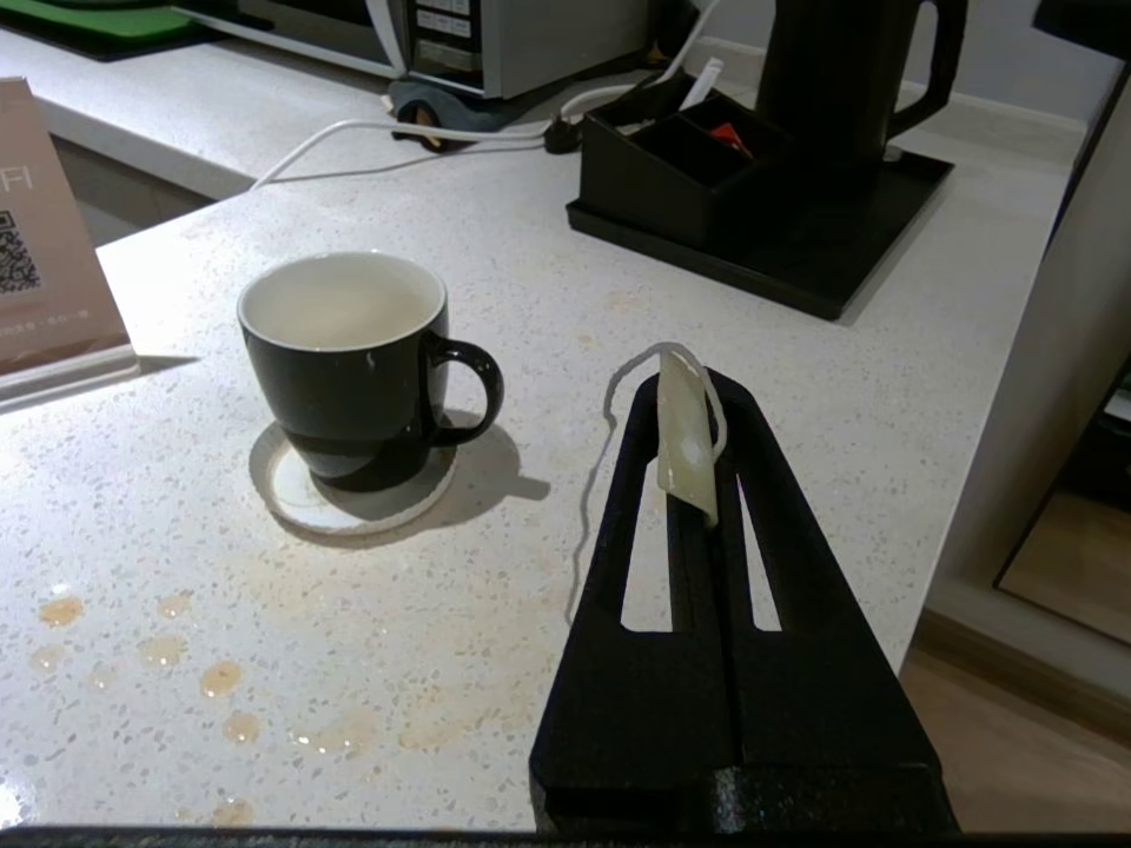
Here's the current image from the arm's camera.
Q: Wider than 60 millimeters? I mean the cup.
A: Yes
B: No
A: A
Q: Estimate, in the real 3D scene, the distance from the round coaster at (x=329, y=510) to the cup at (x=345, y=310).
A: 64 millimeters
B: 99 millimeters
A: B
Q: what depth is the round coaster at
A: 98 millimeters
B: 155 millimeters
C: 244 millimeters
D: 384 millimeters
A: D
